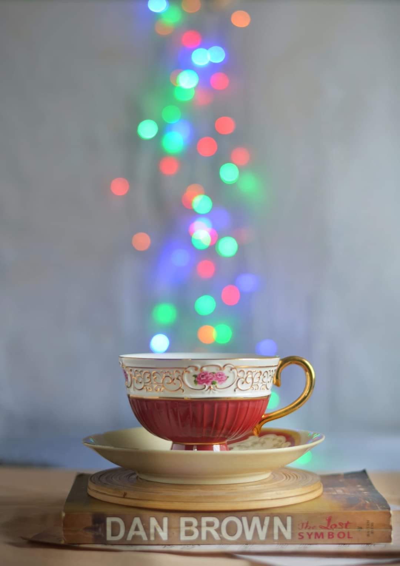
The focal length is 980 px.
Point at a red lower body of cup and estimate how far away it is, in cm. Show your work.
Location: (199, 419)
Endpoints: (137, 419), (259, 420)
Apparent size = sqrt((259 - 137)^2 + (420 - 419)^2) = 122 px
Real size ≈ 7.1 cm
Depth = focal length * real size / apparent size = 980 * 7.1 / 122 = 57.0 cm
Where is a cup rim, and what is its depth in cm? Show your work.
Location: (196, 356)
Endpoints: (119, 356), (279, 356)
Apparent size = 279 - 119 = 160 px
Real size ≈ 10.7 cm
Depth = focal length * real size / apparent size = 980 * 10.7 / 160 = 65.5 cm
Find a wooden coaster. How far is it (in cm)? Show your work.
Location: (205, 494)
Endpoints: (87, 491), (322, 491)
Apparent size = 322 - 87 = 235 px
Real size ≈ 13.1 cm
Depth = focal length * real size / apparent size = 980 * 13.1 / 235 = 54.6 cm
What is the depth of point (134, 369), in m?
0.583
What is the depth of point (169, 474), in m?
0.558
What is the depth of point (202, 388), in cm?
56.3
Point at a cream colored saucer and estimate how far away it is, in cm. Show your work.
Location: (202, 462)
Endpoints: (85, 445), (323, 438)
Apparent size = sqrt((323 - 85)^2 + (445 - 438)^2) = 238 px
Real size ≈ 13.5 cm
Depth = focal length * real size / apparent size = 980 * 13.5 / 238 = 55.6 cm
